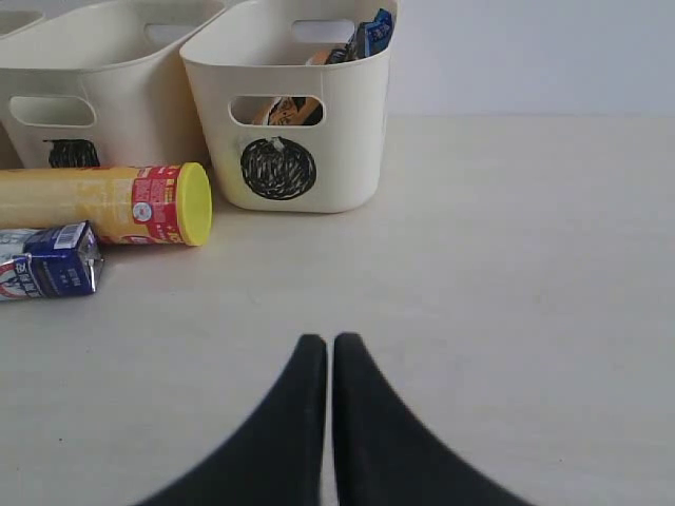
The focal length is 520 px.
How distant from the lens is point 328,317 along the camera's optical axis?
1.236 feet

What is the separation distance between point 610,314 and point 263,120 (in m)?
0.312

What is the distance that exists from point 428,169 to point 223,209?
0.217 metres

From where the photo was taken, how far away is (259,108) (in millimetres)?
467

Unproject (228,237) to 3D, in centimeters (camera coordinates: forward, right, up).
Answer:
(46.5, -9.6, -0.6)

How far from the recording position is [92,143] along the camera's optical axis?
457mm

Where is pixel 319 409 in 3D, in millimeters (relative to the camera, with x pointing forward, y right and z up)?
(85, -3, -29)

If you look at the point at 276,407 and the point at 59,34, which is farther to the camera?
the point at 59,34

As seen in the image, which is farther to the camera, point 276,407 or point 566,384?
point 566,384

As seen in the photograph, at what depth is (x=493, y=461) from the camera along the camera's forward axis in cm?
28.2

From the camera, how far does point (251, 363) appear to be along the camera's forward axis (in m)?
0.346

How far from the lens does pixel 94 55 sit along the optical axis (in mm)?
615

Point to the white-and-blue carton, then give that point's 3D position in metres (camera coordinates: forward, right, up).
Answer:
[47,263], at (0.383, -0.210, -0.024)

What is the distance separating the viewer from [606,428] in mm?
295

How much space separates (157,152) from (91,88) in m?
0.079

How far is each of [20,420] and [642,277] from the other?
1.432ft

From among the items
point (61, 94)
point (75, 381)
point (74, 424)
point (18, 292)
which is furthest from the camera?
point (61, 94)

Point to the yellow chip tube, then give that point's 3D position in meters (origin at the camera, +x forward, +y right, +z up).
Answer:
[105, 202], at (0.421, -0.185, 0.022)

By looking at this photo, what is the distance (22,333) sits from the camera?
37.8cm
